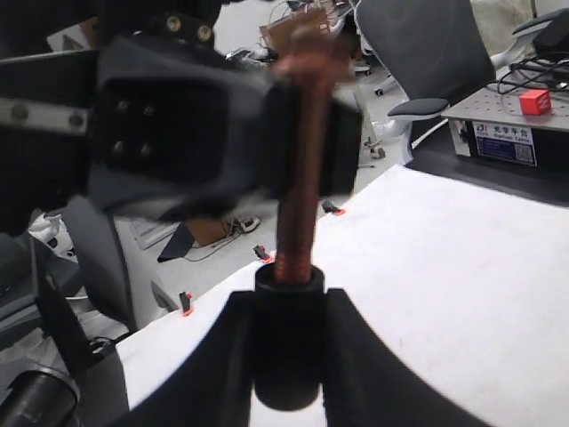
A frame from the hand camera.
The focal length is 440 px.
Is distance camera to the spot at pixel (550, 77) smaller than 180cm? yes
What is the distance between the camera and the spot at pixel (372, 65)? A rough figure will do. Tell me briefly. About 436cm from the camera.
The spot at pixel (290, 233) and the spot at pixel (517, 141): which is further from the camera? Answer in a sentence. It would be the spot at pixel (517, 141).
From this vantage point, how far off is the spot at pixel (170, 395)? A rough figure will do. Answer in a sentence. Its depth is about 7cm.
